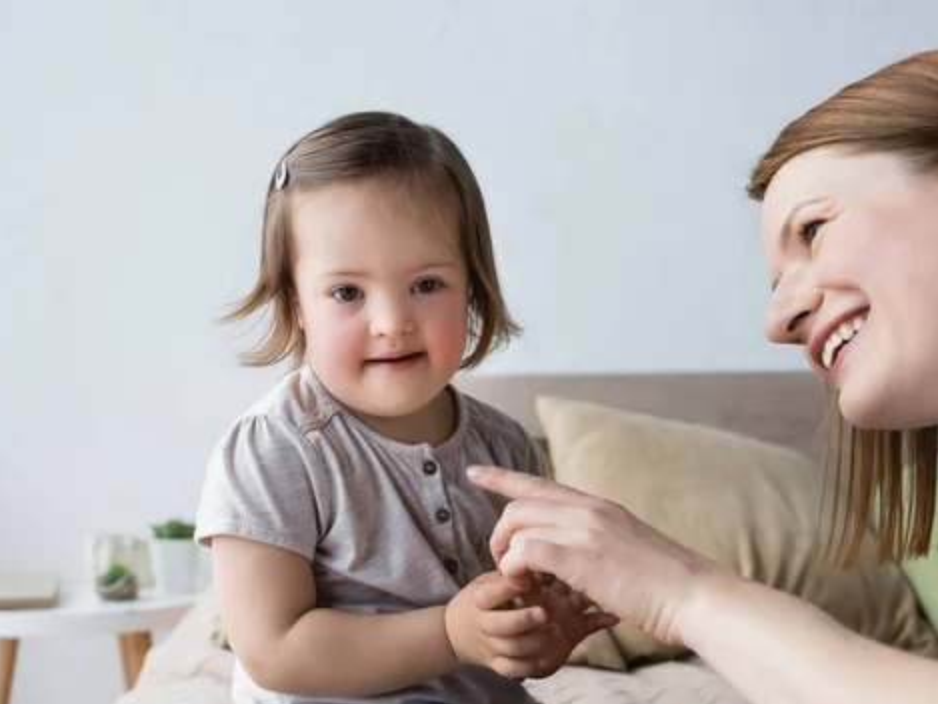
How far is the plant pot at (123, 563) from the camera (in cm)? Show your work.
Opposite edges: (119, 534), (119, 602)
True size ≈ 12.3 cm
Size in the image = 602 - 534 = 68 px
Focal length ≈ 1510 px
Depth = focal length × true size / size in the image = 1510 × 12.3 / 68 = 273.1 cm
